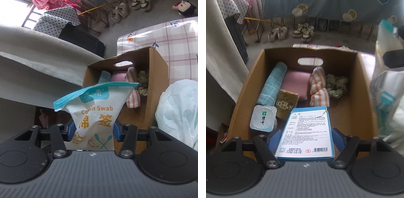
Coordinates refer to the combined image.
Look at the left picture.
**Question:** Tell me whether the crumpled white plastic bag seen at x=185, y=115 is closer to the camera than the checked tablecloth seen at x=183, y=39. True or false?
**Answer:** True.

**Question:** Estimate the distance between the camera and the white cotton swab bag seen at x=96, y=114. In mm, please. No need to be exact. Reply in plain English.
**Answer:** Looks like 112 mm.

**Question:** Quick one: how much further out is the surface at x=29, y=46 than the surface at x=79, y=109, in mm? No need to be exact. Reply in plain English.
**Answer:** That's about 524 mm.

